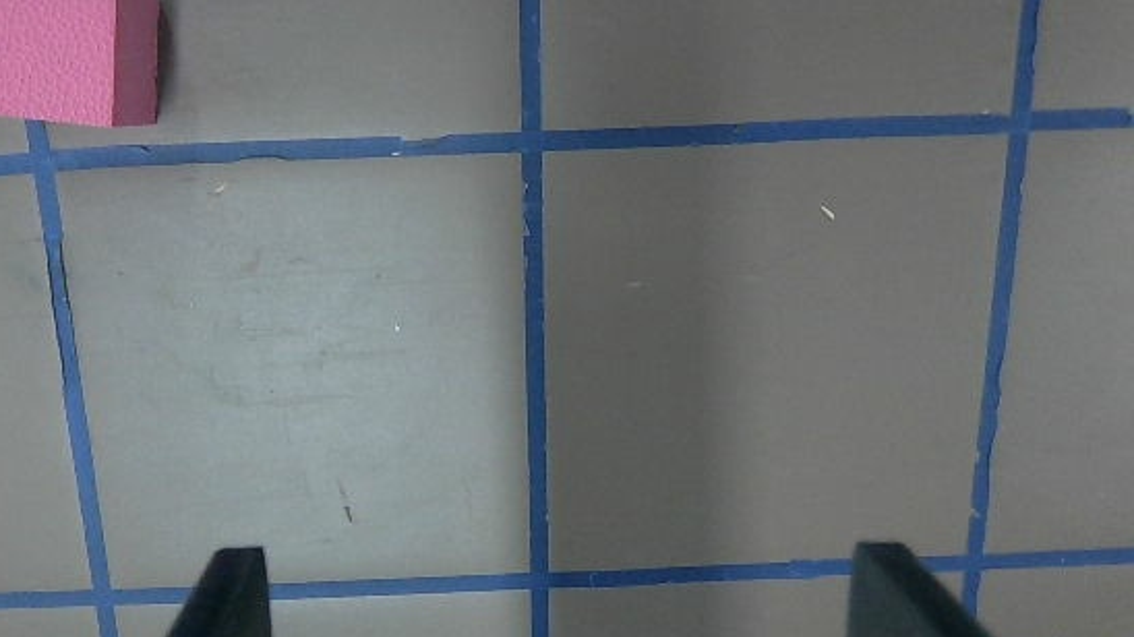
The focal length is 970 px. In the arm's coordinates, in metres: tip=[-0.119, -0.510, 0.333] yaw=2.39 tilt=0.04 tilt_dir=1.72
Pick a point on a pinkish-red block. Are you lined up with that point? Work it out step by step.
Pinkish-red block: at (65, 48)
Spot straight below the gripper: (504, 246)
Error right in the picture ≈ -0.185 m
Error up in the picture ≈ 0.098 m
Picture right, in the arm's axes = (cos(yaw), sin(yaw)) = (cos(2.39), sin(2.39)) = (-0.731, 0.683)
Picture up, in the arm's axes = (-sin(yaw), cos(yaw)) = (-0.683, -0.731)
Move = error right · picture right + error up · picture up = -0.185 · (-0.731, 0.683) + 0.098 · (-0.683, -0.731) = (0.068, -0.198) m
Target = tip + move = (-0.119, -0.510) + (0.068, -0.198) = (-0.051, -0.708) m
Distance to move = √(0.068² + (-0.198)²) = 0.209 m
Lined up (within 0.02 m)? 0.209 ≥ 0.02, so no
